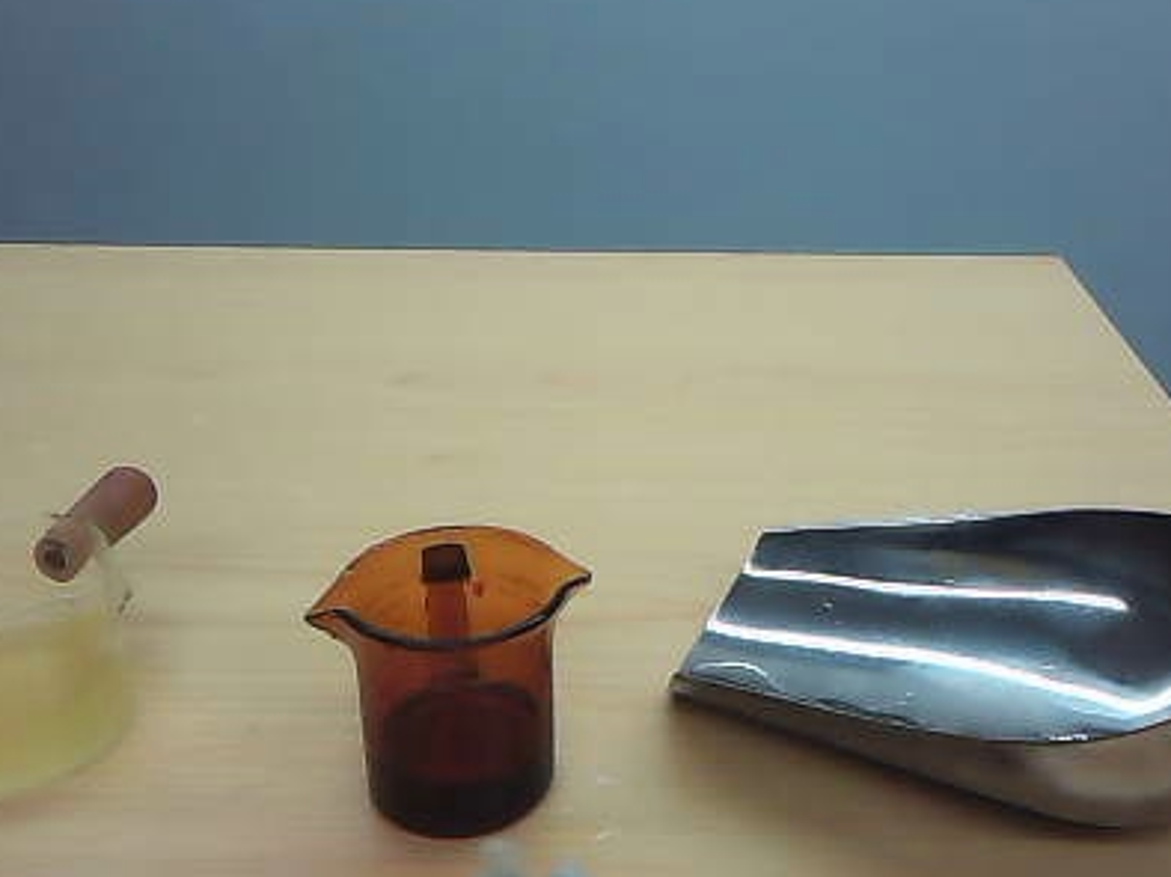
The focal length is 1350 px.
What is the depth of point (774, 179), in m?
1.821
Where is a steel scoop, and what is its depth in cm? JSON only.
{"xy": [1003, 655], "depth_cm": 38.5}
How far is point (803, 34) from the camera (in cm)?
174.8
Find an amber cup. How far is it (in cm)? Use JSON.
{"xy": [453, 685], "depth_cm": 32.8}
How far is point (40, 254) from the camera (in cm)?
77.8
